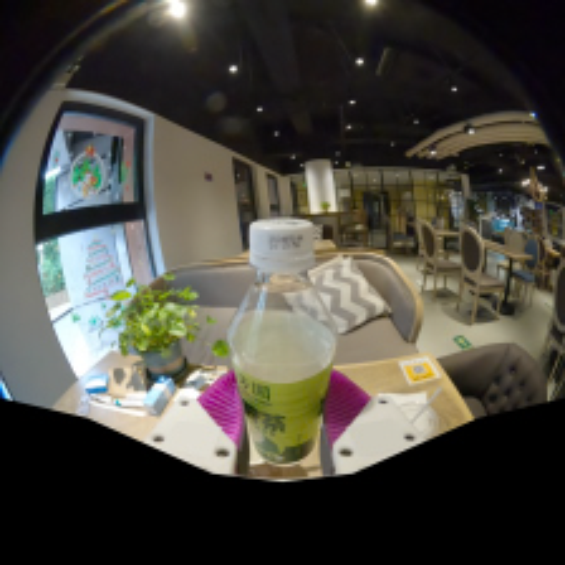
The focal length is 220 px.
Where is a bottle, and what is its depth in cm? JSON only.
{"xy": [283, 339], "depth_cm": 8.5}
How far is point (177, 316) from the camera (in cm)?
50.5
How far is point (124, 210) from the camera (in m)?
1.388
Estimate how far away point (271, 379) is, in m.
0.085
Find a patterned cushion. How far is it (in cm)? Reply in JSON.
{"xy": [339, 286], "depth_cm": 120.1}
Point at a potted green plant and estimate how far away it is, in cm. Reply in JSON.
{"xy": [152, 324], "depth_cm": 46.7}
